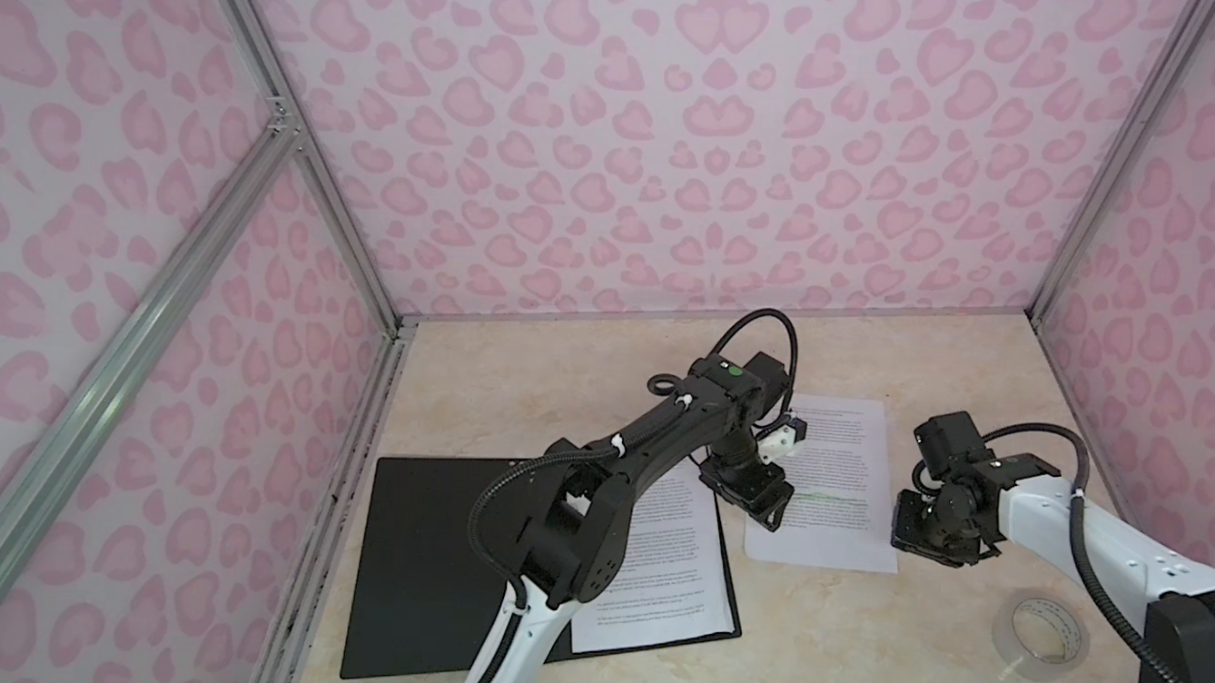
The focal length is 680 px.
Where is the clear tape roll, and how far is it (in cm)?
(1026, 645), 82.2 cm
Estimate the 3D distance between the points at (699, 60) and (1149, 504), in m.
0.918
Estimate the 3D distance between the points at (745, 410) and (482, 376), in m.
0.581
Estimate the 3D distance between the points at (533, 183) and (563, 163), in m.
0.059
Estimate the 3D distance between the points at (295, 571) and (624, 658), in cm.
50.0
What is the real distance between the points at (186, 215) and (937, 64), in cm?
95.8
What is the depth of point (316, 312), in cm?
104.5
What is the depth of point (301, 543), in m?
0.995
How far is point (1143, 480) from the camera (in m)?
1.025
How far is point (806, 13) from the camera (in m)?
0.879
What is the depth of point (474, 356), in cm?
118.5
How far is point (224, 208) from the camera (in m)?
0.798
